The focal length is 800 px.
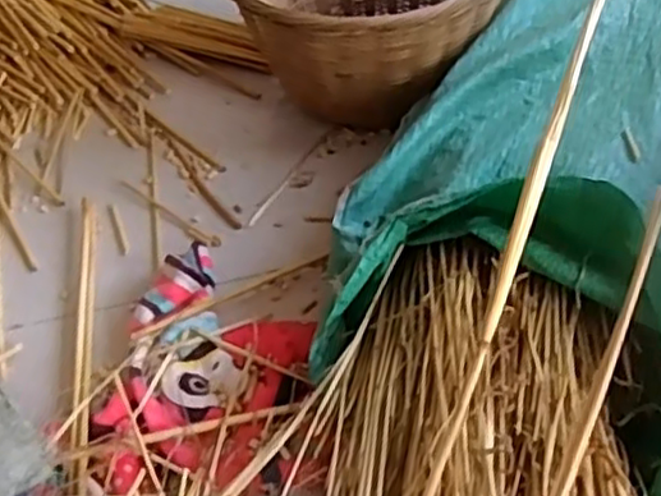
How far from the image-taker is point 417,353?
797 millimetres

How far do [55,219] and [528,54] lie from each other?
68.9cm

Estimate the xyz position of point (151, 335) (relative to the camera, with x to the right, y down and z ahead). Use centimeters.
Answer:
(-21.1, 10.3, 96.2)

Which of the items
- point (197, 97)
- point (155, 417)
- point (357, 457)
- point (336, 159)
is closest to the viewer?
point (357, 457)

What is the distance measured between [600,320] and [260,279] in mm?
429

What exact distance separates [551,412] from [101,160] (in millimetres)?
795

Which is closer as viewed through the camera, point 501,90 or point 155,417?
point 155,417

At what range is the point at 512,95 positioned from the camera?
1.023 meters

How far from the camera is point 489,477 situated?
26.87 inches

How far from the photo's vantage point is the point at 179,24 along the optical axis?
4.629 ft

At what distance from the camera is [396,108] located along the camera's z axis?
116.9 centimetres

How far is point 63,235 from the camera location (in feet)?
3.664

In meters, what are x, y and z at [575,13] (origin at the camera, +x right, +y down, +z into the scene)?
(0.332, -0.317, 1.058)

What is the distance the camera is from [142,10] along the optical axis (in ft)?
4.719

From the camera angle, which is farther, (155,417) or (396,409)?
(155,417)

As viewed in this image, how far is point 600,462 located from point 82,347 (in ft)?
1.991

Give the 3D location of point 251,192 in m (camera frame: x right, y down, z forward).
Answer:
(-0.112, -0.081, 1.149)

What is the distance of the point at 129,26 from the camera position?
1.414 meters

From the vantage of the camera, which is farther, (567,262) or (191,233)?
(191,233)

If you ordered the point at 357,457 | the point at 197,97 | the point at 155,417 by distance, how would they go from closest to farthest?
the point at 357,457
the point at 155,417
the point at 197,97

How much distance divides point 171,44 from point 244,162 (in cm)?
33.0

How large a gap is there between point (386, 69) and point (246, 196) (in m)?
0.270

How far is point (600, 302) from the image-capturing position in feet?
2.513
